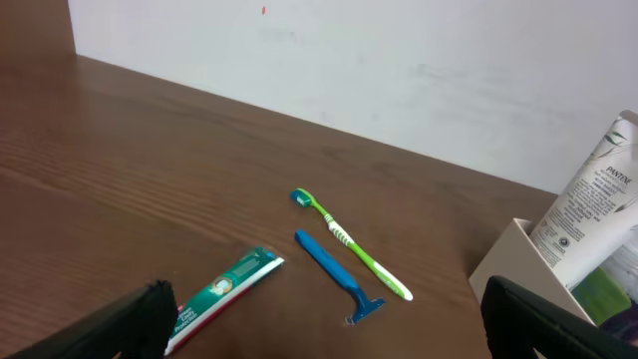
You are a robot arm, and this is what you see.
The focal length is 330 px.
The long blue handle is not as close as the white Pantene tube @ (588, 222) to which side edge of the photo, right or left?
right
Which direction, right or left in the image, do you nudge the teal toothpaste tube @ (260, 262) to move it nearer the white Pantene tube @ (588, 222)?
right
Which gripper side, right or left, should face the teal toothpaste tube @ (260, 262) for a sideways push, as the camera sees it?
left
